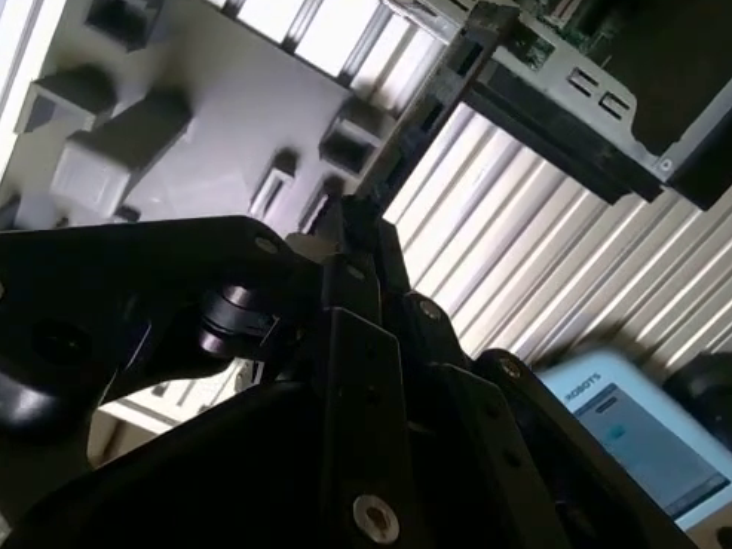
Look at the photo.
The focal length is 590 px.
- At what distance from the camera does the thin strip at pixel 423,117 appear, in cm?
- 15.9 centimeters
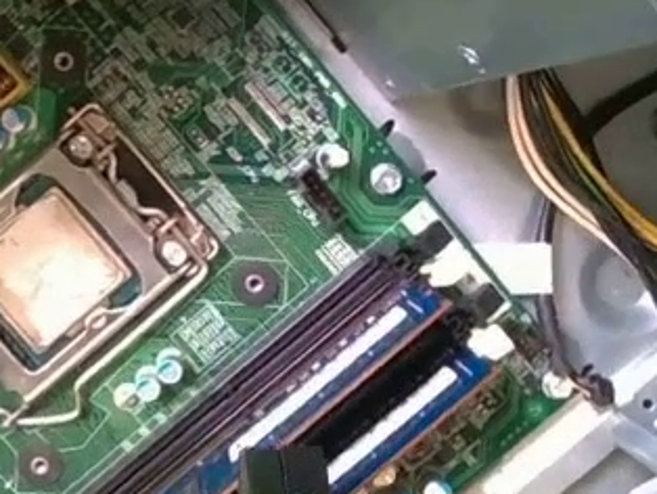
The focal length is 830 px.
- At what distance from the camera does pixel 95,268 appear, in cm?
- 20.3 centimeters
